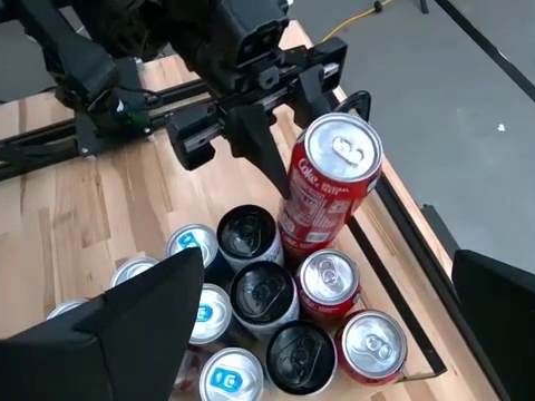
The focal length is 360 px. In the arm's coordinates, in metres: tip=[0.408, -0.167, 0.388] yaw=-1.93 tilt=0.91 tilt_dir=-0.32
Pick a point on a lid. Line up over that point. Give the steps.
Lid: pixel (300, 349)
Spot straight below the gripper: (329, 358)
Error right in the image ≈ -0.022 m
Error up in the image ≈ 0.007 m
Image right, in the arm's axes = (cos(yaw), sin(yaw)) = (cos(-1.93), sin(-1.93)) = (-0.352, -0.936)
Image up, in the arm's axes = (-sin(yaw), cos(yaw)) = (0.936, -0.352)
Move = error right × image right + error up × image up = -0.022 × (-0.352, -0.936) + 0.007 × (0.936, -0.352) = (0.014, 0.018) m
Target = tip + move = (0.408, -0.167) + (0.014, 0.018) = (0.422, -0.149) m
Distance to move = √(0.014² + 0.018²) = 0.023 m
Already lined up (within 0.02 m)? 0.023 ≥ 0.02, so no
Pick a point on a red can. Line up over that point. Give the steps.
Red can: pixel (327, 274)
Spot straight below the gripper: (329, 358)
Error right in the image ≈ 0.001 m
Error up in the image ≈ 0.077 m
Image right, in the arm's axes = (cos(yaw), sin(yaw)) = (cos(-1.93), sin(-1.93)) = (-0.352, -0.936)
Image up, in the arm's axes = (-sin(yaw), cos(yaw)) = (0.936, -0.352)
Move = error right × image right + error up × image up = 0.001 × (-0.352, -0.936) + 0.077 × (0.936, -0.352) = (0.072, -0.028) m
Target = tip + move = (0.408, -0.167) + (0.072, -0.028) = (0.480, -0.195) m
Distance to move = √(0.072² + (-0.028)²) = 0.077 m
Already lined up (within 0.02 m)? 0.077 ≥ 0.02, so no
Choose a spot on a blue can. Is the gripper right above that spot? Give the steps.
Blue can: pixel (193, 235)
Spot straight below the gripper: (329, 358)
Error right in the image ≈ -0.128 m
Error up in the image ≈ 0.112 m
Image right, in the arm's axes = (cos(yaw), sin(yaw)) = (cos(-1.93), sin(-1.93)) = (-0.352, -0.936)
Image up, in the arm's axes = (-sin(yaw), cos(yaw)) = (0.936, -0.352)
Move = error right × image right + error up × image up = -0.128 × (-0.352, -0.936) + 0.112 × (0.936, -0.352) = (0.150, 0.080) m
Target = tip + move = (0.408, -0.167) + (0.150, 0.080) = (0.558, -0.087) m
Distance to move = √(0.150² + 0.080²) = 0.170 m
Lined up (within 0.02 m)? 0.170 ≥ 0.02, so no
